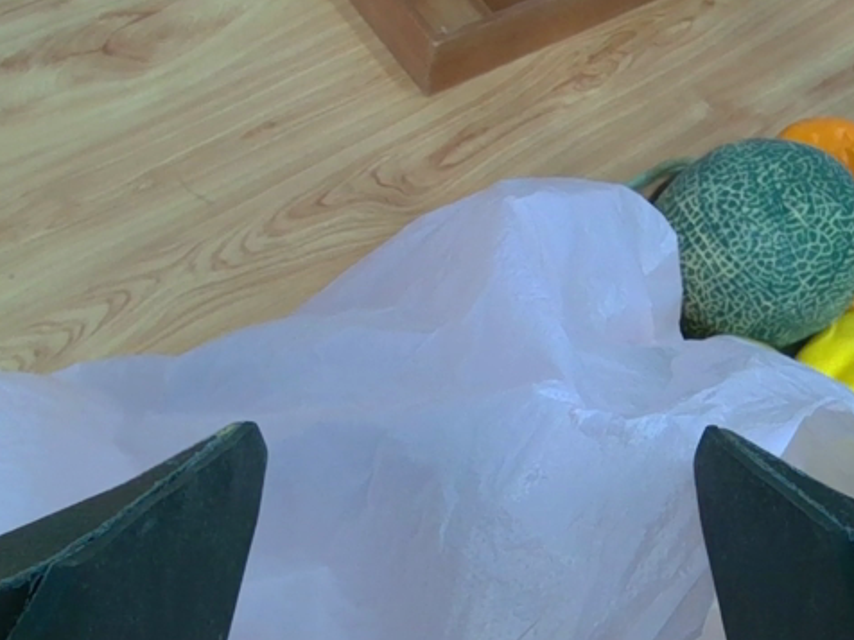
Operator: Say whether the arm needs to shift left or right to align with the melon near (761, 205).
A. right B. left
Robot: A
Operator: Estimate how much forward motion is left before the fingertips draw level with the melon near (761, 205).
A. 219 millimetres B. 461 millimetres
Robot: A
